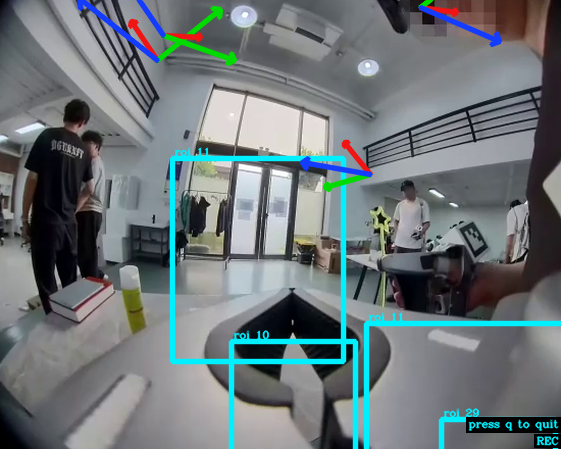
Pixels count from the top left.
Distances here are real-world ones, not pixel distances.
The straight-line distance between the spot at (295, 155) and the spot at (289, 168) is 0.45 metres.
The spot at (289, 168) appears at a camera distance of 3.81 metres.
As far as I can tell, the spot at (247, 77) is 2.96 metres from the camera.
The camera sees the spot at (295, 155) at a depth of 3.87 metres.
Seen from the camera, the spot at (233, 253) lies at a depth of 3.57 metres.
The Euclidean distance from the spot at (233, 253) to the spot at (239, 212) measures 0.97 metres.
